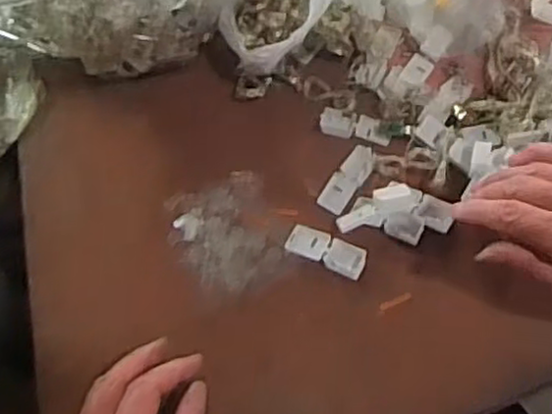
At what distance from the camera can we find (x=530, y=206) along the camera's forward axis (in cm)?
37.7

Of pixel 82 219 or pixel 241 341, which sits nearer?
pixel 241 341

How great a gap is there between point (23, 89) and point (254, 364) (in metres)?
0.33

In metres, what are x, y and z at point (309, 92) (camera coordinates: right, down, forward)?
(0.029, -0.095, 0.577)

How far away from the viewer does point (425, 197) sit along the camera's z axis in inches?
19.68

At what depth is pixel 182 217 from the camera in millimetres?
538

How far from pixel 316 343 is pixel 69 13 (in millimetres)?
313

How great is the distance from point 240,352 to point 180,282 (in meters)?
0.07

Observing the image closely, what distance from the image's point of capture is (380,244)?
0.49m

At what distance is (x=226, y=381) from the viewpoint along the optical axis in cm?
47.1

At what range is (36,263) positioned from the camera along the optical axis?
53.7 cm

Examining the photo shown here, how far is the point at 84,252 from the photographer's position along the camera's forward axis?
0.55 metres

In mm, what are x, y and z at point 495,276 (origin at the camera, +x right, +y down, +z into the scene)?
(153, 48, 484)

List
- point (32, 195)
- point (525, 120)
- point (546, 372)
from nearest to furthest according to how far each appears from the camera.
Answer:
point (546, 372), point (525, 120), point (32, 195)

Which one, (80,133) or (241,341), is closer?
(241,341)

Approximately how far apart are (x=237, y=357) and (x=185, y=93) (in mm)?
238

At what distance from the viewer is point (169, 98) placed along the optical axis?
61.2cm

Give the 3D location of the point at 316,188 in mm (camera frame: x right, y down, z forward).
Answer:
(32, -14, 529)

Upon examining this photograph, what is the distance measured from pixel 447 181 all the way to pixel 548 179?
131 millimetres

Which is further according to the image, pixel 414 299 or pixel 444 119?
pixel 444 119

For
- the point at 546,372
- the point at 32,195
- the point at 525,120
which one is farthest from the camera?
the point at 32,195

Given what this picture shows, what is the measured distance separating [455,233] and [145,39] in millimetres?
278

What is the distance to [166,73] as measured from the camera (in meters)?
0.62
